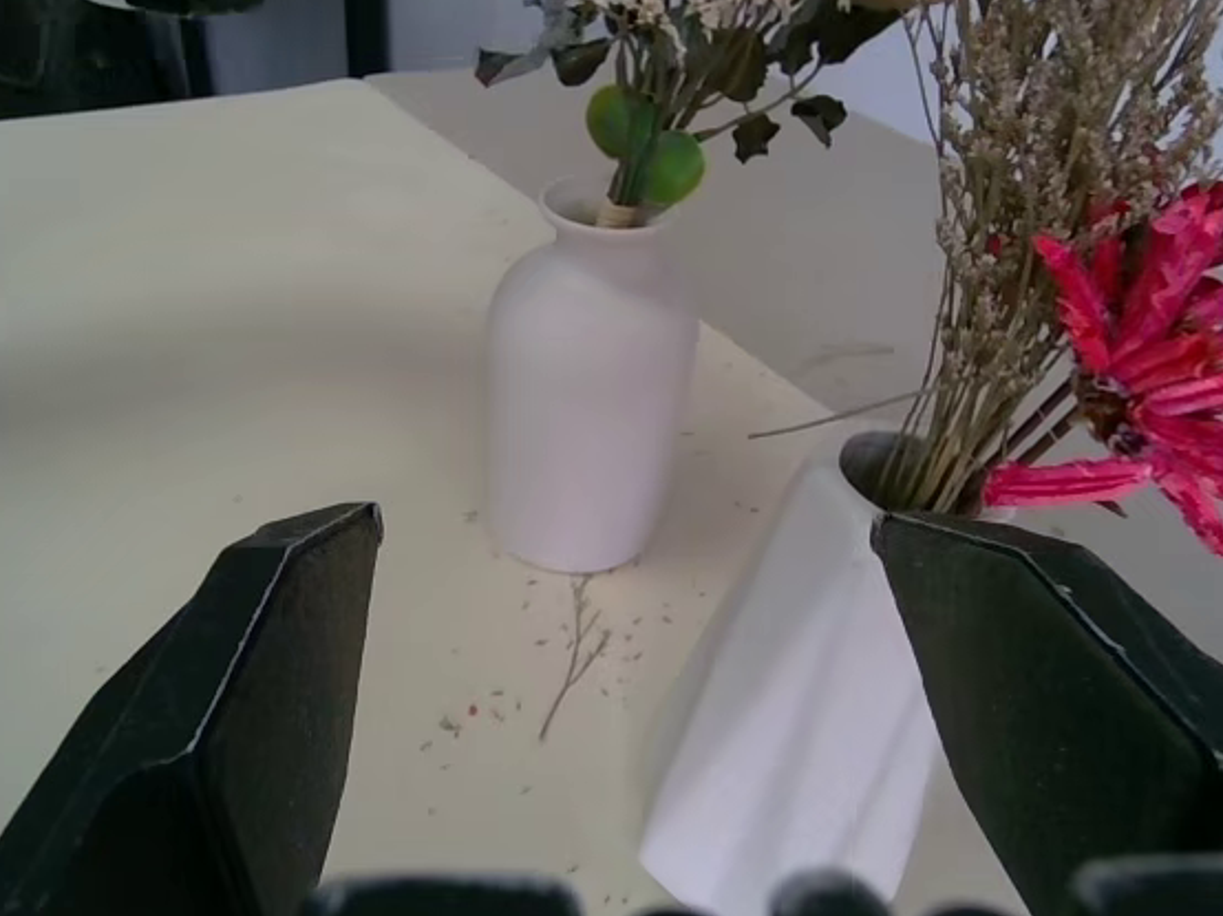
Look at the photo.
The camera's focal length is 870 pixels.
- I'm wondering whether the vase at <592, 336> is less wide than 200 millimeters.
- yep
